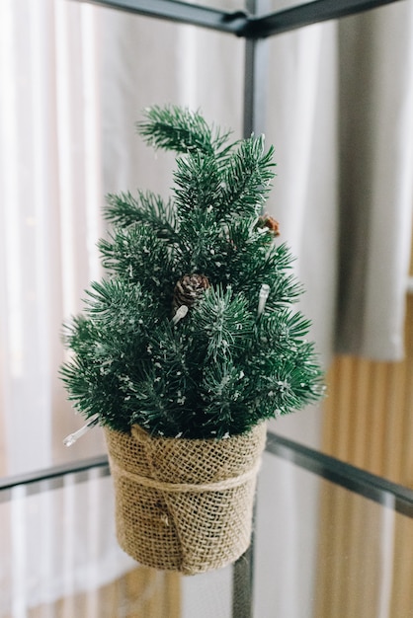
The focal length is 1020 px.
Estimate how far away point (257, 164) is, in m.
0.606
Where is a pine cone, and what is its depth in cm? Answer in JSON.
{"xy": [190, 289], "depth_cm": 60.4}
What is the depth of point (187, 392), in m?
0.602
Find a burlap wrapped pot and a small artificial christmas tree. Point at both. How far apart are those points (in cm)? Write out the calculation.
Burlap wrapped pot: at (184, 498), depth ≈ 60.7 cm
Small artificial christmas tree: at (192, 304), depth ≈ 60.3 cm
Difference across the image ≈ 11.6 cm
Depth difference = 60.7 − 60.3 = 0.4 cm
Straight-line distance = √(difference across the image² + depth difference²) = √(11.6² + 0.4²) = 11.6 cm
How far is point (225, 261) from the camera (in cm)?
62.0
